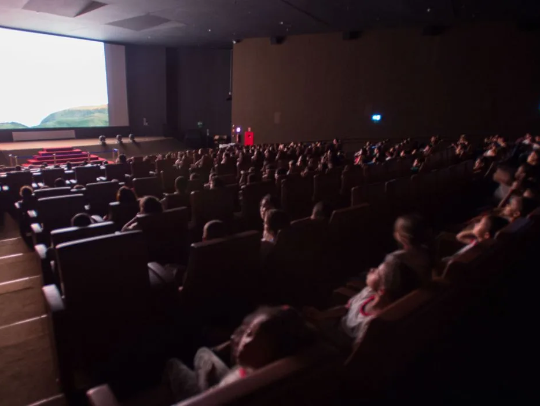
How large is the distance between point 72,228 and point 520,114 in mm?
11014

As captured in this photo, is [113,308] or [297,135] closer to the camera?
[113,308]

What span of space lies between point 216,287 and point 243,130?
13612 mm

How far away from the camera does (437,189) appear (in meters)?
4.08

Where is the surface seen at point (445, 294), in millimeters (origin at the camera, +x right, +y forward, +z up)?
(610, 1321, -319)

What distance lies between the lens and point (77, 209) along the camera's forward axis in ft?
10.5

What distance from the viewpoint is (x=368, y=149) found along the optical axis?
841cm

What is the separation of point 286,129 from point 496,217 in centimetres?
1203

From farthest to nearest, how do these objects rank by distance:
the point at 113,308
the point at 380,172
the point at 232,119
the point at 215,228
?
the point at 232,119, the point at 380,172, the point at 215,228, the point at 113,308

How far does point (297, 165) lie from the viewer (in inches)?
233

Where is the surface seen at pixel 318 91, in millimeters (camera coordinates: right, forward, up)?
(1662, 12943, 3897)

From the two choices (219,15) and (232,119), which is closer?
(219,15)

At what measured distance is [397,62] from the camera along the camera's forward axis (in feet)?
37.0

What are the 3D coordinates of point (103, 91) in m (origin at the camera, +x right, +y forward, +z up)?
(-6.94, 14.67, 4.64)

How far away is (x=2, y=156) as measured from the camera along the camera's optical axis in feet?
33.9

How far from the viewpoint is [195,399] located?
785 millimetres

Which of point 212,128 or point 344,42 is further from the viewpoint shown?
point 212,128

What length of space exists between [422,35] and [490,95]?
8.25ft

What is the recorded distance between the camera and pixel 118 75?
14.9 meters

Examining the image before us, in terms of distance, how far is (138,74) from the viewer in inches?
613

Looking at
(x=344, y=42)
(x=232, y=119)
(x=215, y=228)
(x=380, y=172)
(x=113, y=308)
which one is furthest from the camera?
(x=232, y=119)

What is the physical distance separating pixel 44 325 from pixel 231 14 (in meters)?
9.09

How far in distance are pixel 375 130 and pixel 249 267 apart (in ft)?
35.4
